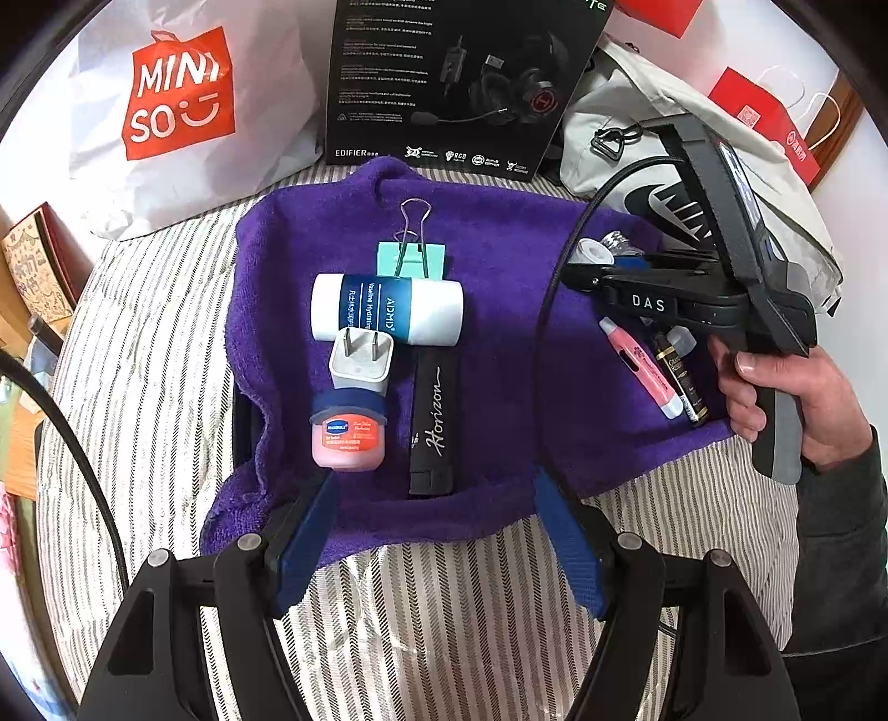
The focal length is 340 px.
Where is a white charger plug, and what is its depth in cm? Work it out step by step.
Position in the image: (362, 354)
Edges: (330, 355), (390, 365)
Apparent size = sqrt((390 - 330)^2 + (365 - 355)^2) = 61 px
Actual size: about 2.8 cm
Depth = focal length * actual size / apparent size = 340 * 2.8 / 61 = 15.6 cm
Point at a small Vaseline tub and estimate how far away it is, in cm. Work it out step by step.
Position in the image: (347, 416)
Edges: (348, 387), (348, 471)
Apparent size = 471 - 387 = 84 px
Actual size: about 3.7 cm
Depth = focal length * actual size / apparent size = 340 * 3.7 / 84 = 15.0 cm
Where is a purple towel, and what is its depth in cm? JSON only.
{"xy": [609, 434], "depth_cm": 19.0}
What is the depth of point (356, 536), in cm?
12.2
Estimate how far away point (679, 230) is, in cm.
24.3
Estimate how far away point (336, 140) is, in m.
0.23
